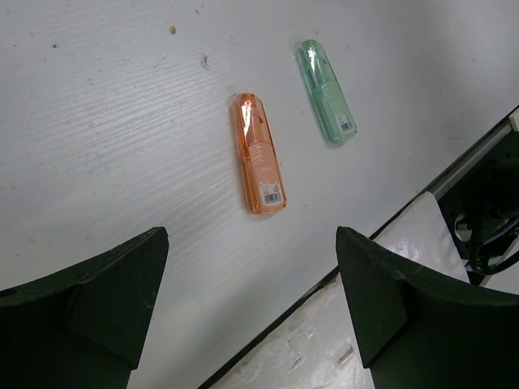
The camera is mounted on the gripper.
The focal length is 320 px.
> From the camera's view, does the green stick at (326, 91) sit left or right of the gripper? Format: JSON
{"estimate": "right"}
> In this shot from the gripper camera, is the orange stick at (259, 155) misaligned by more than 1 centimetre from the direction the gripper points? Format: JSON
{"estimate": true}
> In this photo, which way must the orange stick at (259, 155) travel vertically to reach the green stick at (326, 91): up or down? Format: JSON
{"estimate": "up"}
